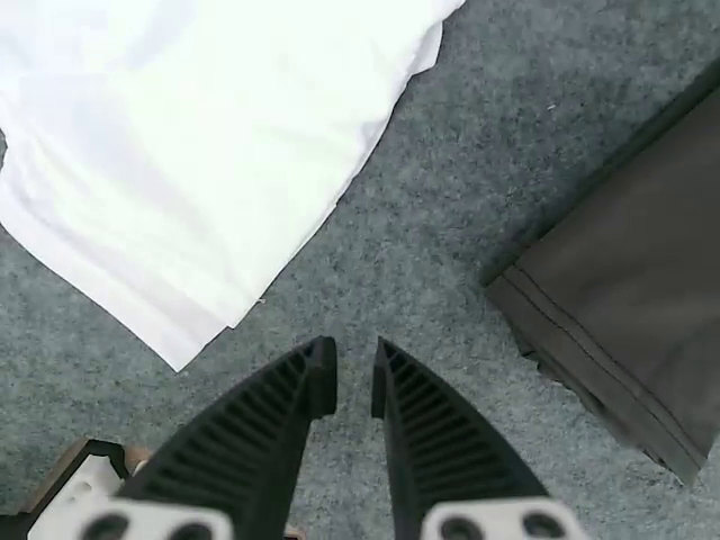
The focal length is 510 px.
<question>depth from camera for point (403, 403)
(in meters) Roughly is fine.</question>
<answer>That's 0.11 m.</answer>
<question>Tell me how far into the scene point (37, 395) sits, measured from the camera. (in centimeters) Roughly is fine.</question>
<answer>About 24 cm.</answer>
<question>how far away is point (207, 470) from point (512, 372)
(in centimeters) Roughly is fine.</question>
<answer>Roughly 20 cm.</answer>
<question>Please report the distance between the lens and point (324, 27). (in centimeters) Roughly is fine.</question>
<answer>Approximately 20 cm.</answer>
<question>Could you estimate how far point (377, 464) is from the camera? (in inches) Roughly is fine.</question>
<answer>Estimated at 11 in.</answer>
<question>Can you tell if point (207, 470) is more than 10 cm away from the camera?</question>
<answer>nope</answer>
